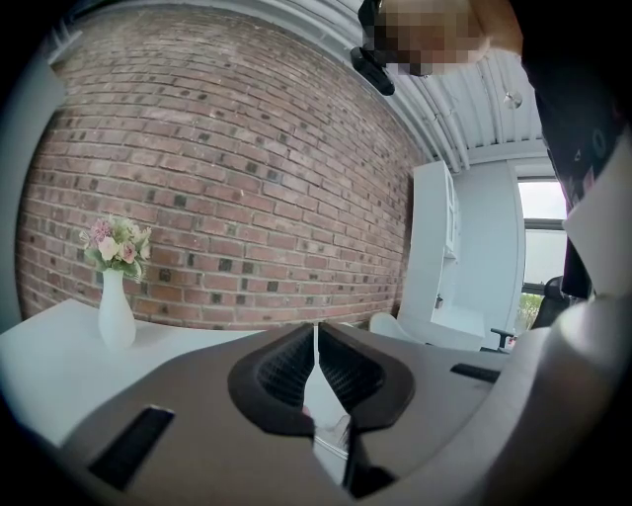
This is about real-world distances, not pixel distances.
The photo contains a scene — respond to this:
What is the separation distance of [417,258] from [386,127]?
110.5 centimetres

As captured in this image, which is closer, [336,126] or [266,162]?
[266,162]

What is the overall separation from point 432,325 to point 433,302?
0.158 meters

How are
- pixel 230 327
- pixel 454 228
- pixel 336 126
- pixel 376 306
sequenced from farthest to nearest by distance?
pixel 454 228, pixel 376 306, pixel 336 126, pixel 230 327

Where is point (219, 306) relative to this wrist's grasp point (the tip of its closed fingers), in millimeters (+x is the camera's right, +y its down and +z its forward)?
(-347, 143, 348)

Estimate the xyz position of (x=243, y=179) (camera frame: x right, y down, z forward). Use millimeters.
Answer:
(-258, -257, 474)

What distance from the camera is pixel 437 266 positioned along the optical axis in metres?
0.870

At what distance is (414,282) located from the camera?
3.268ft

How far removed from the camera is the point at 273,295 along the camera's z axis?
56.5 centimetres

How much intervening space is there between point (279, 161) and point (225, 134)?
233mm

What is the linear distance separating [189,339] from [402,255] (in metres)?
1.385

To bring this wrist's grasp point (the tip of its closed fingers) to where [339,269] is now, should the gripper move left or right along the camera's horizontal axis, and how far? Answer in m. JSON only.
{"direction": "right", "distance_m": 0.110}

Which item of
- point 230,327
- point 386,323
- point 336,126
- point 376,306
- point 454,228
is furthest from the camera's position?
point 454,228

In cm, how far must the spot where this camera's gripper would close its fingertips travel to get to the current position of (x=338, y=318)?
74.4

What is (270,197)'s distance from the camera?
1.749ft

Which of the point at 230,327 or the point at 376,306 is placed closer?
the point at 230,327

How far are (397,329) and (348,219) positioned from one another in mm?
779

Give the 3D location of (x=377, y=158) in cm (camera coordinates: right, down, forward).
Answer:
(42.6, -64.1, 89.4)

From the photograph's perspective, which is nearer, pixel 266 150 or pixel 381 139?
pixel 266 150

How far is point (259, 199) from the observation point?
1.679 ft

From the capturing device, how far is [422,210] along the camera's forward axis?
102.0cm

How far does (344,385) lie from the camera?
0.067m

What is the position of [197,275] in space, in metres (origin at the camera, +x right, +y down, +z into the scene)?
(-0.393, 0.079, 0.415)

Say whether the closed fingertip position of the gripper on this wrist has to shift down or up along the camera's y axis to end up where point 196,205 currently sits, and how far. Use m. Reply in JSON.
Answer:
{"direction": "up", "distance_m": 0.204}

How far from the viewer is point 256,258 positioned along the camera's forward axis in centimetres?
52.3

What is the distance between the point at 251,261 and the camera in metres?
0.514

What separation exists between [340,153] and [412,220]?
3.102ft
